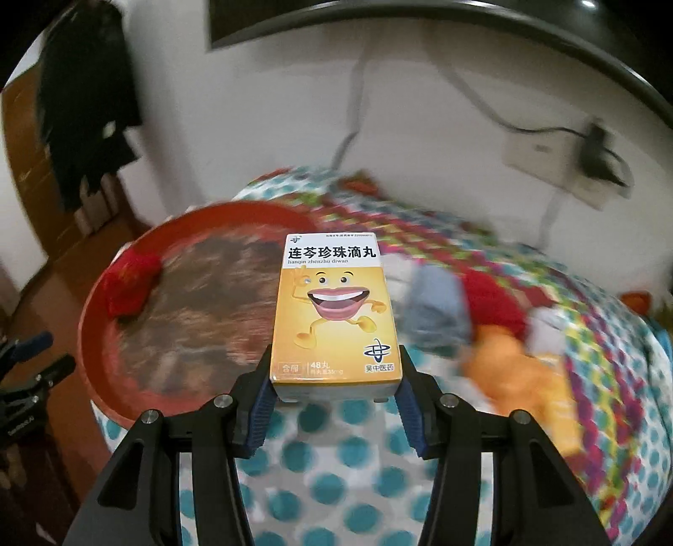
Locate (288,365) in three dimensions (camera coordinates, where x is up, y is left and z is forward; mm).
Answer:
(-29, 17, 90)

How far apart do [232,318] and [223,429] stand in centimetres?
16.7

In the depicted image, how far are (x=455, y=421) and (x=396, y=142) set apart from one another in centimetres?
36.8

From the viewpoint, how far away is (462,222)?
0.335 meters

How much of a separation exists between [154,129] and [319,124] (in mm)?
828

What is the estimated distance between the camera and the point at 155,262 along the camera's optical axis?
25.8 cm

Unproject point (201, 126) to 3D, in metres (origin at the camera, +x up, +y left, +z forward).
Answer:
(0.433, 0.359, 0.534)

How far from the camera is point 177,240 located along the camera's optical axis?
0.309 metres

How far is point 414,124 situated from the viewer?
0.300 m

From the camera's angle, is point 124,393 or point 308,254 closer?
point 308,254

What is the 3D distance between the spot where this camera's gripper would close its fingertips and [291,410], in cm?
6.8

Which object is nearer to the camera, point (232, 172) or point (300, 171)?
point (300, 171)

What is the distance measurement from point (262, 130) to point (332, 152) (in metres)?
0.179

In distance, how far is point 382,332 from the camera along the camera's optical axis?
98 mm

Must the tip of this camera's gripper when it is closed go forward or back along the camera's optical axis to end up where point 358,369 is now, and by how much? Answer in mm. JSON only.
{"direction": "back", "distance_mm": 40}

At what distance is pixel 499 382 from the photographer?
125mm

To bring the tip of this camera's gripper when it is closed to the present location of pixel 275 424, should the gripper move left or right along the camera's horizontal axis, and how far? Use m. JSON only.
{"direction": "left", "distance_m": 0.041}

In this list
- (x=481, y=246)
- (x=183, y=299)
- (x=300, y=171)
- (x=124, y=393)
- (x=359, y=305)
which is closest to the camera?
(x=359, y=305)

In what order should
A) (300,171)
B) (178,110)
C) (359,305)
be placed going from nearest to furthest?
(359,305), (300,171), (178,110)

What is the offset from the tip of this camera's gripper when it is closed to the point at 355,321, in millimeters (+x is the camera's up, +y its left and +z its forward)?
(23, -7, -28)

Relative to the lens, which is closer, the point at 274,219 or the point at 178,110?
the point at 274,219

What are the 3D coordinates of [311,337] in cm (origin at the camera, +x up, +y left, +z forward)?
(-1.9, 0.9, 9.7)

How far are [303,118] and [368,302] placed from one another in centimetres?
40.9

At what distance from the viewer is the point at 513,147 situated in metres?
0.233

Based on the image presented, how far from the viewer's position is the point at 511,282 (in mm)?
248

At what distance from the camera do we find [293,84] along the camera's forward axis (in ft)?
1.121

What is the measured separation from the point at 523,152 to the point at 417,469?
35.2 cm
